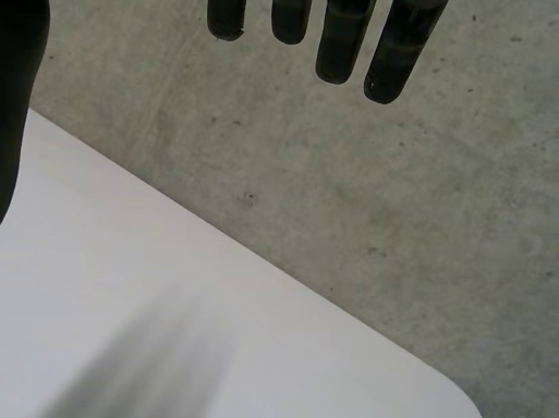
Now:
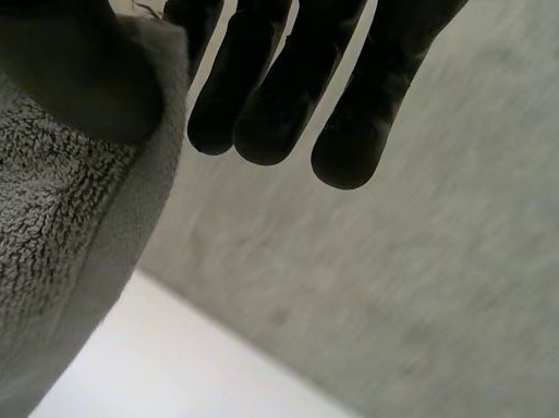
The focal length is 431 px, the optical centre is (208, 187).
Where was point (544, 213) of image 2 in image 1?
[526, 96]
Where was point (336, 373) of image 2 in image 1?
[300, 254]
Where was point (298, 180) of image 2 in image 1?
[275, 54]
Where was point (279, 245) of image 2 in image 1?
[251, 126]
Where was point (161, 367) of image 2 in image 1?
[126, 244]
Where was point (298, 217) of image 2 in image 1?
[272, 95]
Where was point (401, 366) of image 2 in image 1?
[364, 246]
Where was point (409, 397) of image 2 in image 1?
[368, 275]
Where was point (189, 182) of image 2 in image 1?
[155, 55]
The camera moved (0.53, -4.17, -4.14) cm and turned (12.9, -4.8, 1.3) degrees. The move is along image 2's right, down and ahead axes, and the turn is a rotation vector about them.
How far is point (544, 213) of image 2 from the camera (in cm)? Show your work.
In image 1: (526, 96)
Lens distortion: small
With the camera's turn undone = (526, 96) rotated by (-12.9, 4.8, -1.3) degrees = (575, 184)
Disparity in x = 575 − 544 = 31 px
Pixels from centre = 575 − 208 = 367 px
Depth = (focal length × move right − pixels from centre × move ahead) ÷ disparity = (431 × 0.53 − 367 × (-4.14)) ÷ 31 = (228.43 − (-1519.38)) ÷ 31 = 1747.81 ÷ 31 = 56.4 cm
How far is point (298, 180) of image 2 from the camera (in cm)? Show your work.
In image 1: (275, 54)
Lens distortion: small
With the camera's turn undone = (275, 54) rotated by (-12.9, 4.8, -1.3) degrees = (307, 152)
Disparity in y = 152 − 180 = -28 px
Pixels from centre = 152 − 187 = -35 px
Depth = (focal length × move down − pixels from centre × move ahead) ÷ disparity = (431 × (-4.17) − (-35) × (-4.14)) ÷ (-28) = (-1797.27 − 144.9) ÷ (-28) = -1942.17 ÷ (-28) = 69.4 cm
